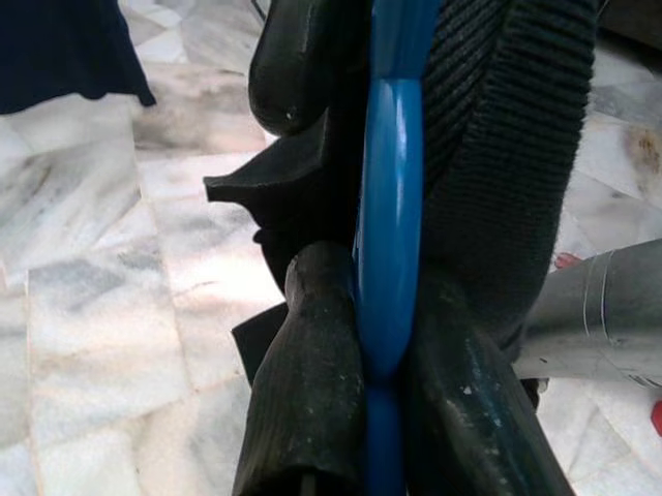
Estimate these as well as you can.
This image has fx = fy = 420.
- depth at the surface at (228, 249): 0.92 metres.
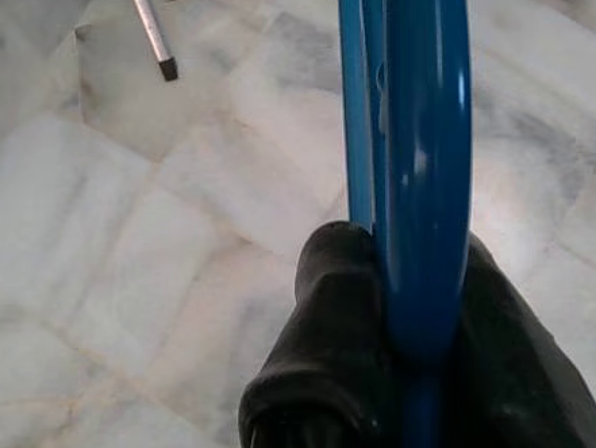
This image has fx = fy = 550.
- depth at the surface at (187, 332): 0.76 metres.
